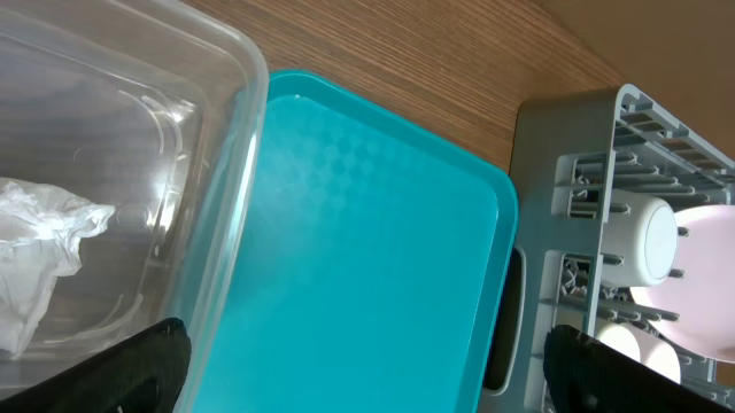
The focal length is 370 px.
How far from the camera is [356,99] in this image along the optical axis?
29.2cm

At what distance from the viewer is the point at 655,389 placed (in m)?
0.062

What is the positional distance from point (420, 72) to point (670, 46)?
36.4 cm

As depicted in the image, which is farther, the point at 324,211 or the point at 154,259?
the point at 324,211

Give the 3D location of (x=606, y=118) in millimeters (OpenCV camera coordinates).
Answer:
(219, -82, 340)

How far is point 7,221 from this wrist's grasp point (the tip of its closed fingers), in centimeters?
17.5

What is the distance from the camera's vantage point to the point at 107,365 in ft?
0.221

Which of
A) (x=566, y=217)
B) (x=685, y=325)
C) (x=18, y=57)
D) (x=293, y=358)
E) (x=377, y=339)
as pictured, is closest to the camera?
(x=18, y=57)

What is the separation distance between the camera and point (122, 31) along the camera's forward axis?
20.4 centimetres

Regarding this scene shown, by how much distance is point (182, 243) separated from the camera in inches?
9.54

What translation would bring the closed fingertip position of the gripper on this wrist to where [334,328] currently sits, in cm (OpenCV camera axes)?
(-2.8, 6.6, 21.1)

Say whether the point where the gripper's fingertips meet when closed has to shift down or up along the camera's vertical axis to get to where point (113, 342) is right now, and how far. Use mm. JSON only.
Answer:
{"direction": "down", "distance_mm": 48}

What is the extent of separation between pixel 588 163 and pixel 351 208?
23.0 cm

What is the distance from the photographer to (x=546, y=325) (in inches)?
14.12

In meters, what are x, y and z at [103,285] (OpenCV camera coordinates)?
(-0.160, 0.047, 0.222)

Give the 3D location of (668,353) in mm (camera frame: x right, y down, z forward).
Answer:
(349, 170, 429)

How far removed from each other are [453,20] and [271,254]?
283 mm

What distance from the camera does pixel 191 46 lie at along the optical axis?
0.672ft

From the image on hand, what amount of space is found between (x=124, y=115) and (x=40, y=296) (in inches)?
4.33

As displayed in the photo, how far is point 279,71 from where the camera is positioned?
0.261 metres

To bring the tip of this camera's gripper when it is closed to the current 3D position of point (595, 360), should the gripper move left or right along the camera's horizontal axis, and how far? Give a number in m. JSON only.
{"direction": "right", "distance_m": 0.047}

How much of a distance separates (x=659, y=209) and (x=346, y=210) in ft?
1.126

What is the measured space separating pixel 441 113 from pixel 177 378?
32.5cm

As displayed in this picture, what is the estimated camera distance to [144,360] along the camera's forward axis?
7.6cm

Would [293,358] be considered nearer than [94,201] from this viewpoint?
No

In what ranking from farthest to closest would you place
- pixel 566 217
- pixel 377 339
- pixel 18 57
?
pixel 566 217, pixel 377 339, pixel 18 57
